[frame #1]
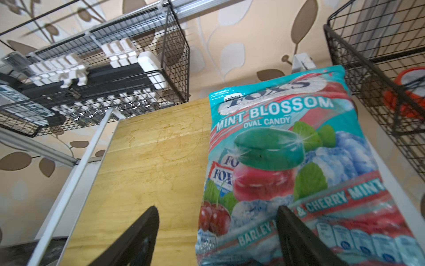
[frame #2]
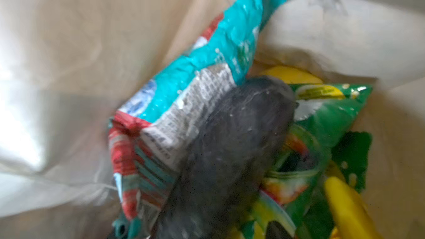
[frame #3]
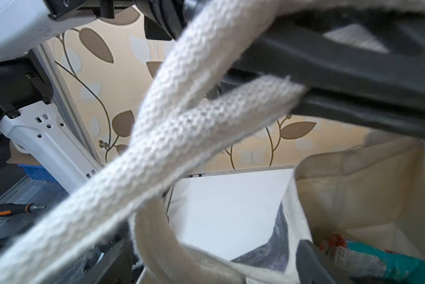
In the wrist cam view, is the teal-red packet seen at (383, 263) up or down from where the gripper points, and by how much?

143 millimetres down in the wrist view.

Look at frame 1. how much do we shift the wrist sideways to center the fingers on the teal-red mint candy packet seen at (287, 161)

Maybe 47 millimetres to the right.

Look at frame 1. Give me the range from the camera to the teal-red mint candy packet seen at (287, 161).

The depth is 99 millimetres.

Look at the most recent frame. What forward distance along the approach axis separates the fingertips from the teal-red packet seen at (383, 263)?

Something like 83 millimetres.

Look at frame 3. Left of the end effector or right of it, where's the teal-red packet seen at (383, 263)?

Going by the photo, right.

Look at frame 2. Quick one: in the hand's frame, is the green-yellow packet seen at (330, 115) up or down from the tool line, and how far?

Shift 38 millimetres up to line up.

